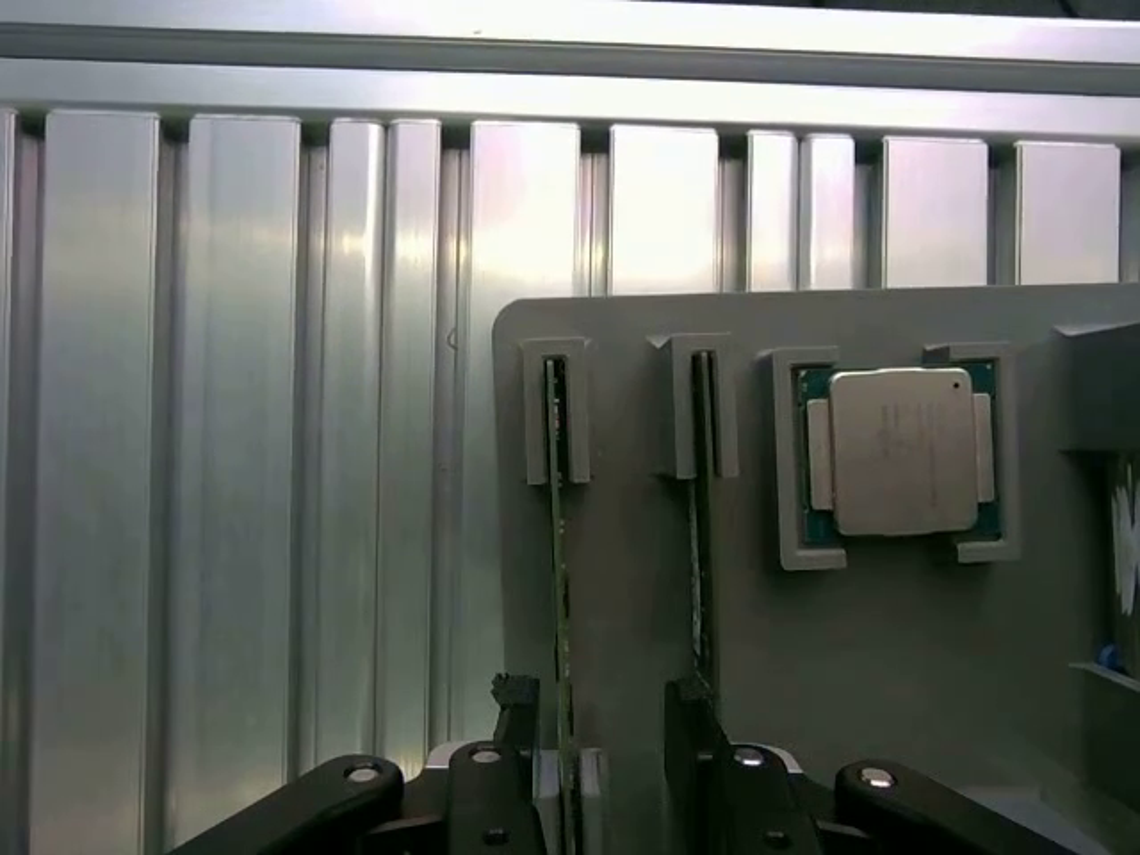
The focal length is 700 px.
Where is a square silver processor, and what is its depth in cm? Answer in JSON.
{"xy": [903, 440], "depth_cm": 18.0}
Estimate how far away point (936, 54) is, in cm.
20.3
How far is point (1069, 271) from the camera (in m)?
0.203
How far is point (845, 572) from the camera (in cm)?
19.3
